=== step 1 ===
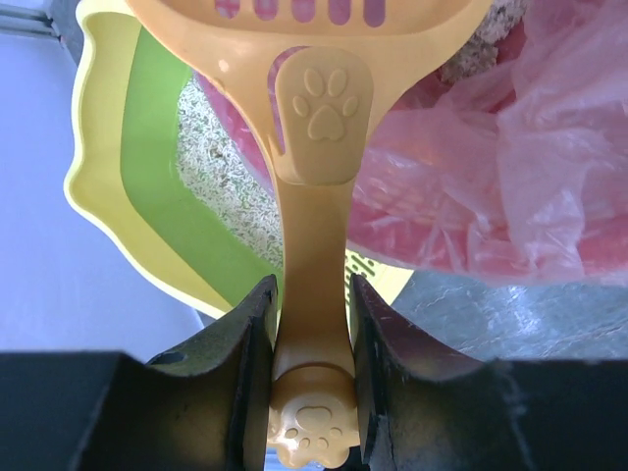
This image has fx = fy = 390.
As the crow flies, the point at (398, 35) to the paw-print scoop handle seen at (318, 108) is 27 mm.
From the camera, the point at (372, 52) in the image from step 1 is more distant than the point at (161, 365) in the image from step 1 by 27 mm.
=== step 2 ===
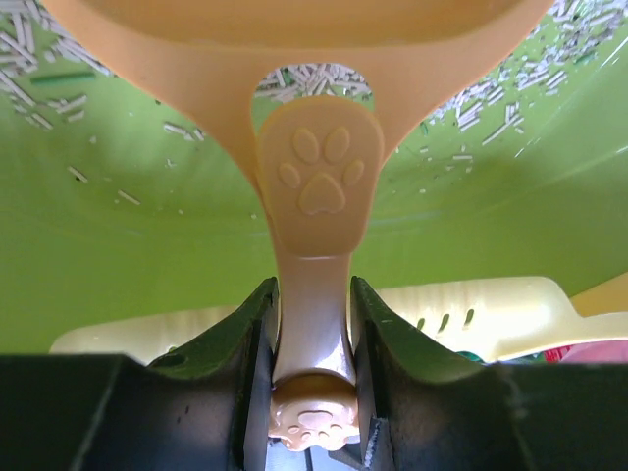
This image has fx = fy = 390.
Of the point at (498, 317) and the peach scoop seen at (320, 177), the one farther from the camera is the point at (498, 317).
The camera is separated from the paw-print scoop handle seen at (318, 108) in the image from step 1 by 95 mm.
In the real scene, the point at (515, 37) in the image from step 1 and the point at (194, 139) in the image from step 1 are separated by 367 mm, point to point.
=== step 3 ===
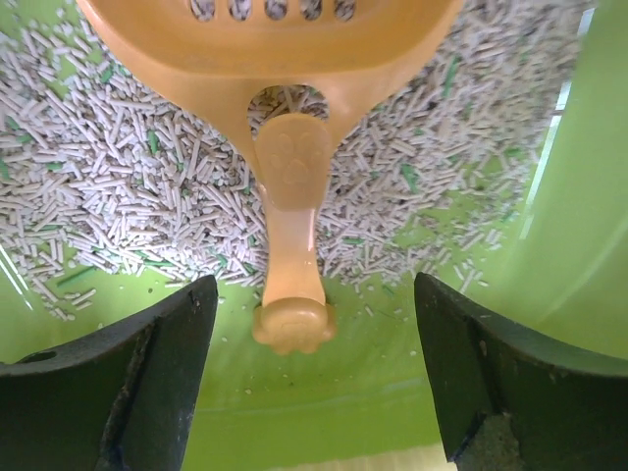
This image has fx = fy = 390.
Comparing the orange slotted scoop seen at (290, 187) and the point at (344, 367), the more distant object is the point at (344, 367).
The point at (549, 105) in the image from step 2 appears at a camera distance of 180 mm.
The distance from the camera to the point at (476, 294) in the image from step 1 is 364 mm.
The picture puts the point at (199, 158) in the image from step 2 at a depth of 173 mm.
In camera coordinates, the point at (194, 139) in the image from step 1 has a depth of 486 mm.
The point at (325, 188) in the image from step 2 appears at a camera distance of 96 mm.
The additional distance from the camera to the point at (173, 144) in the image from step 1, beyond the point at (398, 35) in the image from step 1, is 407 mm.
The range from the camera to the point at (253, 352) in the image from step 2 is 82 mm.
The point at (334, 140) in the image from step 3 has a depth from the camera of 126 mm.
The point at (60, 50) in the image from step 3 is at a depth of 118 mm.
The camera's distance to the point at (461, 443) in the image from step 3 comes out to 102 mm.
